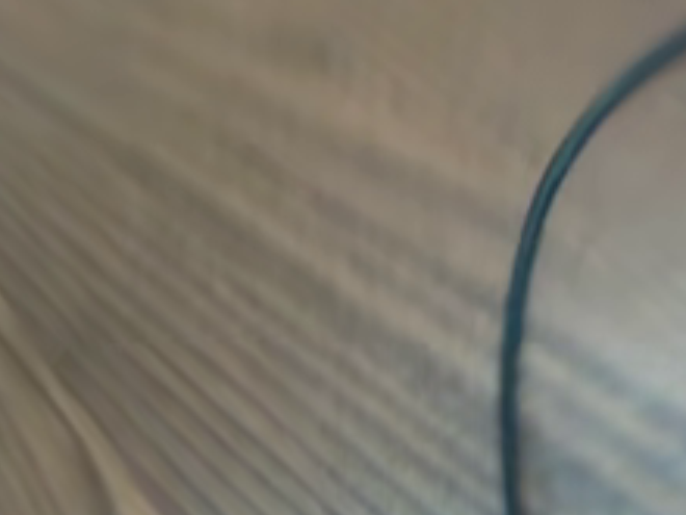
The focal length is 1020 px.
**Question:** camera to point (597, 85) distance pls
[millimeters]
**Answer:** 263 millimetres.

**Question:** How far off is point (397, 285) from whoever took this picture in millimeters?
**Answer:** 264 millimetres.

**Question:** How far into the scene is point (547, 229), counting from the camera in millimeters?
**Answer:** 256 millimetres.

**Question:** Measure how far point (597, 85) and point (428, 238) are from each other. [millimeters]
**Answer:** 58 millimetres.

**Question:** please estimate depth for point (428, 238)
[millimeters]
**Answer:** 265 millimetres.

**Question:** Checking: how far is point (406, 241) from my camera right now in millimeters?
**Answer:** 267 millimetres.

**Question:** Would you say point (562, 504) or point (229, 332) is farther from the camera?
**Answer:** Point (229, 332).

